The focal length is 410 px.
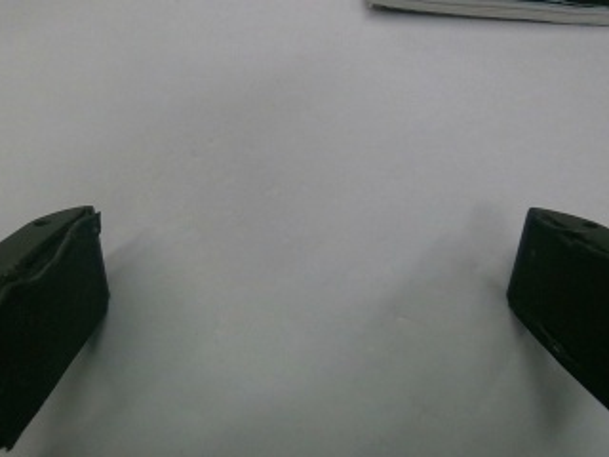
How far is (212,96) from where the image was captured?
4.67 inches

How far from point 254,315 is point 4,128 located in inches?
3.46

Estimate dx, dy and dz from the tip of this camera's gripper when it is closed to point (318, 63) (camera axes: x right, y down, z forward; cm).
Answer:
(0.1, -5.2, 1.4)

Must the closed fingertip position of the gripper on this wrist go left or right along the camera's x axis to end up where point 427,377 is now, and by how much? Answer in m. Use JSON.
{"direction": "right", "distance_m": 0.023}

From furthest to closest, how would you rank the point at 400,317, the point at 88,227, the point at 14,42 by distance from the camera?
the point at 14,42, the point at 400,317, the point at 88,227

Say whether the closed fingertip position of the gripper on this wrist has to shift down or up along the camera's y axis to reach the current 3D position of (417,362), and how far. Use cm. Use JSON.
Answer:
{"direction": "down", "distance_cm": 2.8}

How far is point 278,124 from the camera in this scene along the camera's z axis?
116 mm

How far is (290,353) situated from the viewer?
9.2cm

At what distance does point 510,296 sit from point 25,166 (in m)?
0.128

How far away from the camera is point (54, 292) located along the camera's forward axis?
0.219 feet

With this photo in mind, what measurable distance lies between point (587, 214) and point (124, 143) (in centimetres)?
12.4

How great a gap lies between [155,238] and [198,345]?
2.9cm

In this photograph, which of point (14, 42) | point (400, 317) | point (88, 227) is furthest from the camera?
point (14, 42)

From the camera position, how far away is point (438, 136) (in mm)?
118

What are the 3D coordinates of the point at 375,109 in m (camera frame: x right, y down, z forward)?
(0.020, -0.034, 0.121)

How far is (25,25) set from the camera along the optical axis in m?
0.125

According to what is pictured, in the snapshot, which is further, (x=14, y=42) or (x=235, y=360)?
(x=14, y=42)

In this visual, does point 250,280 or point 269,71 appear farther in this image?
point 269,71

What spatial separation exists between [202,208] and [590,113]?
4.58 inches

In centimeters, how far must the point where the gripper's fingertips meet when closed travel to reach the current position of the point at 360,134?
3.1

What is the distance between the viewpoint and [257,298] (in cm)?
9.7

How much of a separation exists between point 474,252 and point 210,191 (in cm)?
6.9

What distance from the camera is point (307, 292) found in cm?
9.8

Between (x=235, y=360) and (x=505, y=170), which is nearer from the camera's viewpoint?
(x=235, y=360)

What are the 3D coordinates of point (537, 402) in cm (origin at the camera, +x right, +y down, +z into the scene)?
(5.1, 3.8, 9.2)

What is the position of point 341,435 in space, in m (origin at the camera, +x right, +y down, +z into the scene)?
(0.008, 0.043, 0.086)

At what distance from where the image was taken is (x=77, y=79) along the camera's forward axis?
118 mm
